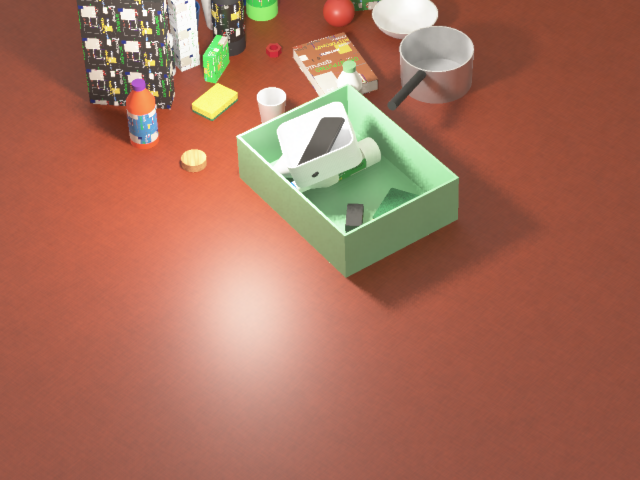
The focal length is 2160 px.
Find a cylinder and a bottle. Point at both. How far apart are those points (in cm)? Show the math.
Cylinder: pixel (193, 160), depth ≈ 480.5 cm
Bottle: pixel (142, 116), depth ≈ 480.5 cm
Difference in the image plane ≈ 15.0 cm
Depth difference = 480.5 − 480.5 = 0.0 cm
Total distance = √(difference in the image plane² + depth difference²) = √(15.0² + 0.0²) = 15.0 cm
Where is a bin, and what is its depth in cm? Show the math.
Location: (327, 163)
Opposite edges: (285, 158), (353, 130)
Apparent span = √((353 − 285)² + (158 − 130)²) = 74 px
Physical span ≈ 16.0 cm
Distance = focal length × physical span / apparent span = 2160 × 16.0 / 74 = 467.0 cm
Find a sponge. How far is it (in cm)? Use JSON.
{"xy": [214, 102], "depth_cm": 494.4}
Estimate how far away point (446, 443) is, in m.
4.205
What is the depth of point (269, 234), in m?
4.653
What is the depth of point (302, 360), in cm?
437.8
